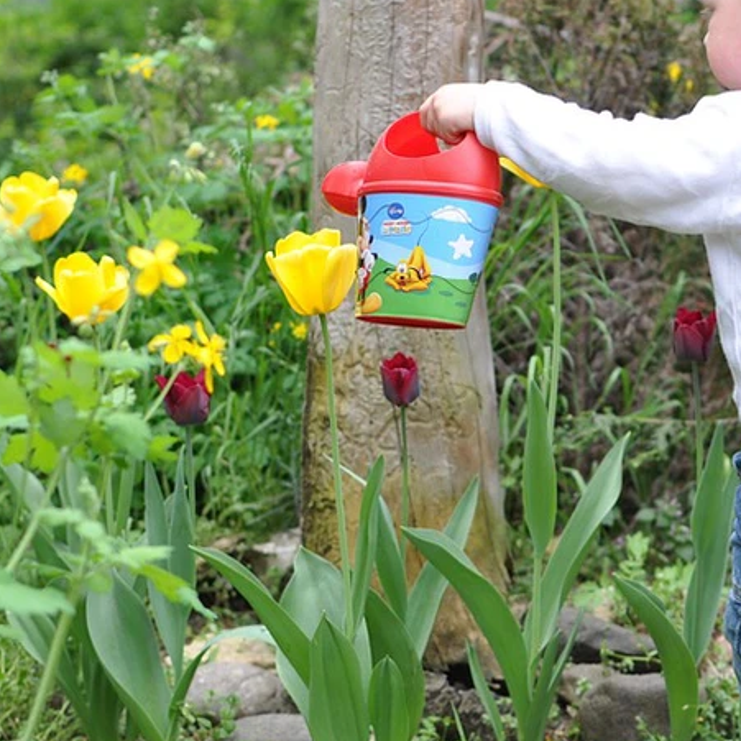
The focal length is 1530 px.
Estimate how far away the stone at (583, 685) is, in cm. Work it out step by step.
Endpoints: (561, 700), (603, 664)
Physical size ≈ 9.7 cm
Size in pixels = √((603 − 561)² + (700 − 664)²) = 55 px
Distance from the camera = focal length × physical size ÷ size in pixels = 1530 × 9.7 ÷ 55 = 269.8 cm
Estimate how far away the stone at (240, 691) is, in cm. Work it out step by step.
Endpoints: (185, 706), (290, 699)
Physical size ≈ 18.8 cm
Size in pixels = √((290 − 185)² + (706 − 699)²) = 105 px
Distance from the camera = focal length × physical size ÷ size in pixels = 1530 × 18.8 ÷ 105 = 273.9 cm
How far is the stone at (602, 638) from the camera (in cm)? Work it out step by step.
Endpoints: (558, 628), (658, 663)
Physical size ≈ 19.2 cm
Size in pixels = √((658 − 558)² + (663 − 628)²) = 106 px
Distance from the camera = focal length × physical size ÷ size in pixels = 1530 × 19.2 ÷ 106 = 277.1 cm
